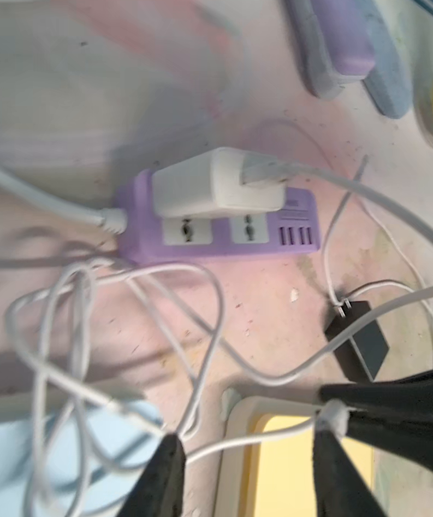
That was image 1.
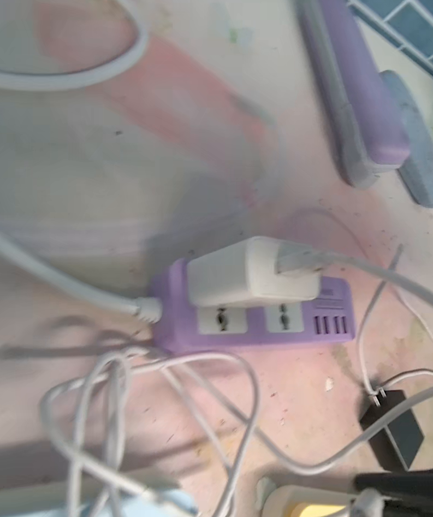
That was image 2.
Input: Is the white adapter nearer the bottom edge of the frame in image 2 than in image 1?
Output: Yes
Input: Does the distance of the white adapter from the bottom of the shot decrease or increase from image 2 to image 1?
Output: Increase
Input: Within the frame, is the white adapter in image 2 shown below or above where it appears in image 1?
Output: Below
